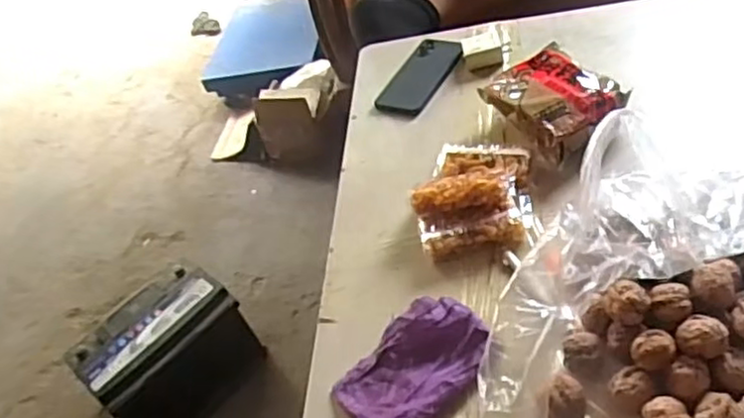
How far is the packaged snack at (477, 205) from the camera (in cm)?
80.8
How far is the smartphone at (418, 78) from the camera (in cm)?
101.6
